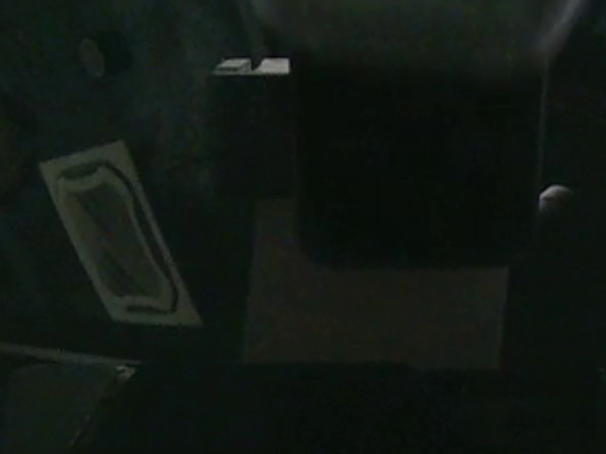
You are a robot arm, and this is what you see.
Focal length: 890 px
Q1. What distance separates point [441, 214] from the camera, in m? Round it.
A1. 0.07

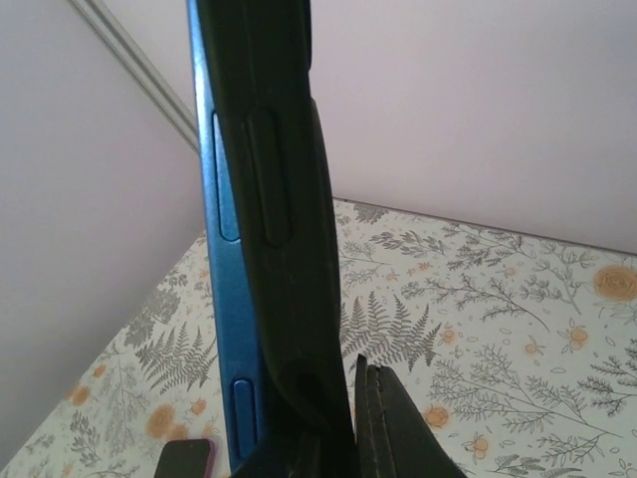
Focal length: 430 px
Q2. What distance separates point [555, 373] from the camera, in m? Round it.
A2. 0.36

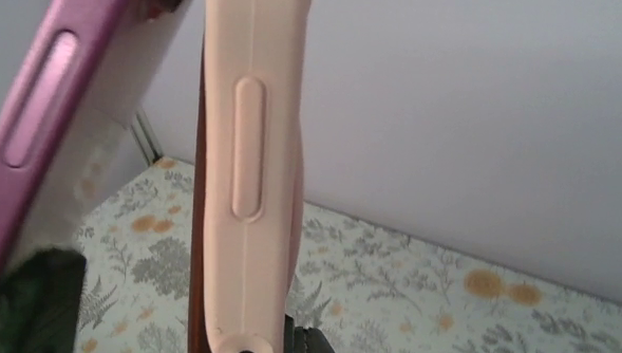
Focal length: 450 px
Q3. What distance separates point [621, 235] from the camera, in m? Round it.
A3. 0.43

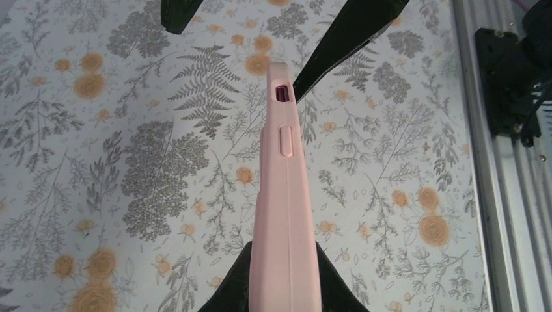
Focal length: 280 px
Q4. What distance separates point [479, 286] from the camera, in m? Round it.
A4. 0.33

